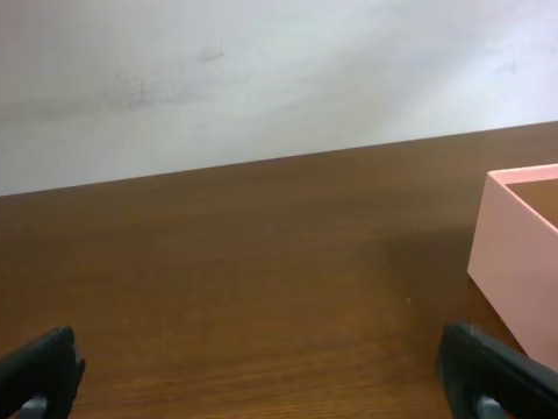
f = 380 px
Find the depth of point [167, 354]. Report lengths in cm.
30.4 cm
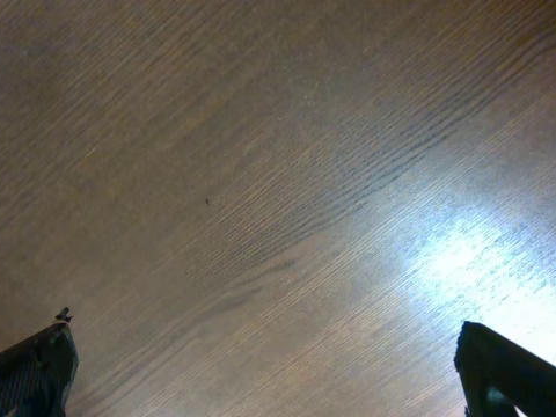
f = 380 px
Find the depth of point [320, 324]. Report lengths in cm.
32.4 cm
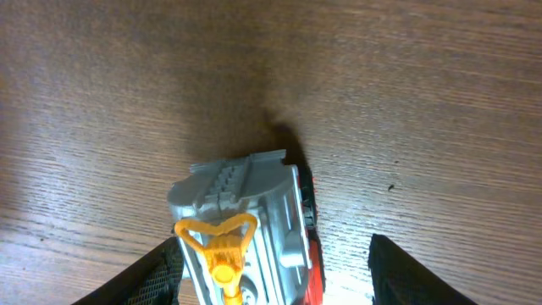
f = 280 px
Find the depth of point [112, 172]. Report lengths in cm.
16.2 cm
